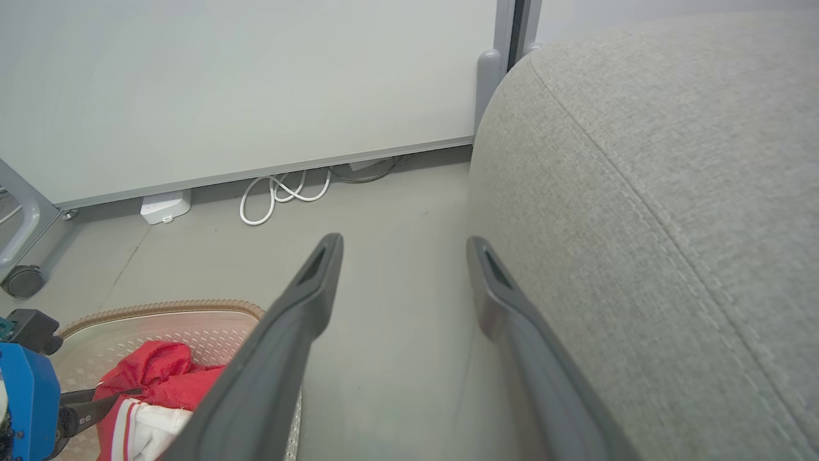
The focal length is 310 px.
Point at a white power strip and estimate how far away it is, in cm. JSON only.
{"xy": [165, 207], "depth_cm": 66.3}
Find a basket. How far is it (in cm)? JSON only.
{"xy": [160, 310], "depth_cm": 33.9}
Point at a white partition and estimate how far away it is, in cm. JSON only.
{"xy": [256, 83], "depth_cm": 51.1}
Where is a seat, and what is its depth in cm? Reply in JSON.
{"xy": [640, 193], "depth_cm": 14.2}
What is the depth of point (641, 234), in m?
0.134
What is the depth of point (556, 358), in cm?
6.3
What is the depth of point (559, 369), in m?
0.061
